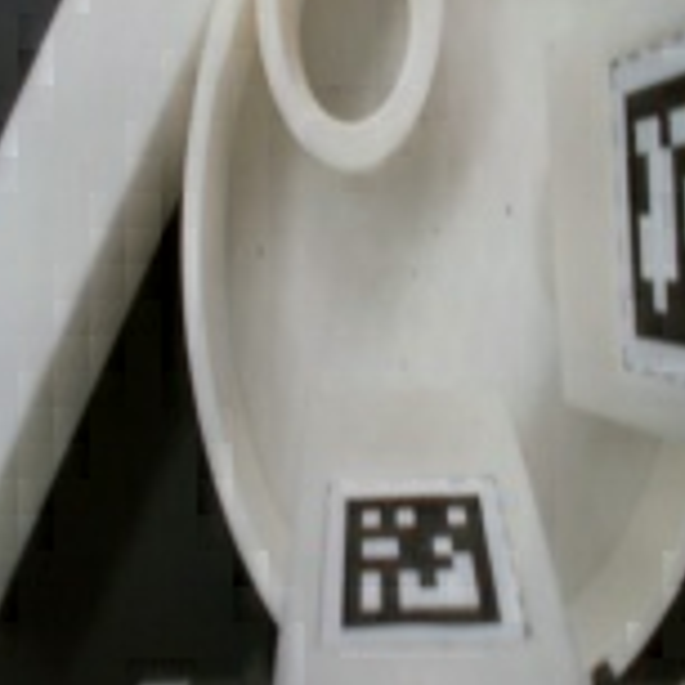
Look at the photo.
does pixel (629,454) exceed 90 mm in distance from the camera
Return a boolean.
true

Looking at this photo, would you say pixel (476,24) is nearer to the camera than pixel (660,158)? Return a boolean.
false

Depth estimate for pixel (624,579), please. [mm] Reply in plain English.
From where the picture was taken, pixel (624,579) is about 131 mm away.

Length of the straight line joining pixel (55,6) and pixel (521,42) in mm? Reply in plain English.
The Euclidean distance from pixel (55,6) to pixel (521,42) measures 99 mm.

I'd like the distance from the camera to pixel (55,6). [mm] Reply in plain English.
In this image, the depth of pixel (55,6) is roughly 157 mm.

